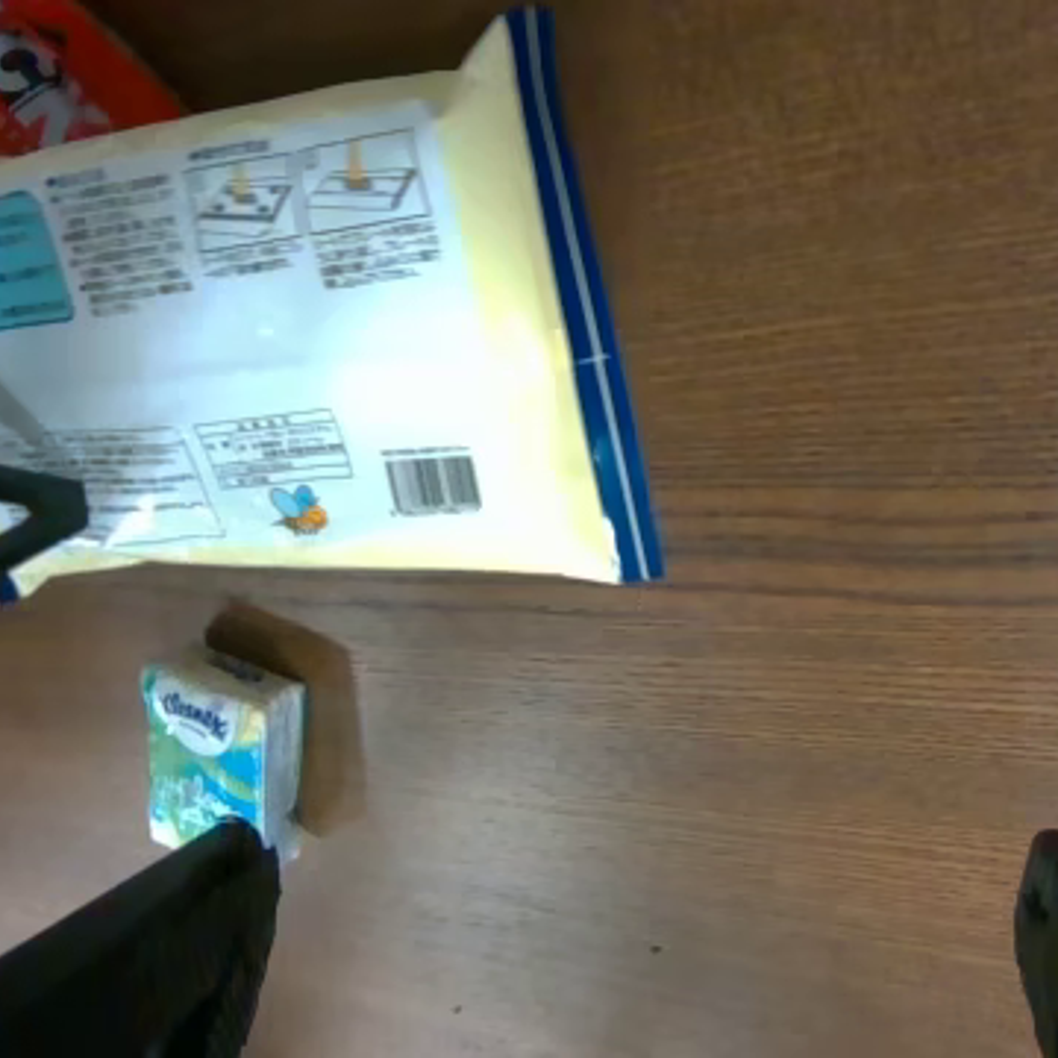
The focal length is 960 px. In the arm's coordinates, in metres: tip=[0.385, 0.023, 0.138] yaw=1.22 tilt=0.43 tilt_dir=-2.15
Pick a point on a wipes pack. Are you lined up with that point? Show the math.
Wipes pack: pixel (248, 312)
Spot straight below the gripper: (901, 490)
Error right in the image ~ -0.160 m
Error up in the image ~ 0.035 m
Image right, in the arm's axes = (cos(yaw), sin(yaw)) = (cos(1.22), sin(1.22)) = (0.344, 0.939)
Image up, in the arm's axes = (-sin(yaw), cos(yaw)) = (-0.939, 0.344)
Move = error right * image right + error up * image up = -0.160 * (0.344, 0.939) + 0.035 * (-0.939, 0.344) = (-0.088, -0.138) m
Target = tip + move = (0.385, 0.023) + (-0.088, -0.138) = (0.297, -0.115) m
Distance to move = sqrt((-0.088)**2 + (-0.138)**2) = 0.164 m
Lined up (within 0.02 m)? 0.164 >= 0.02, so no
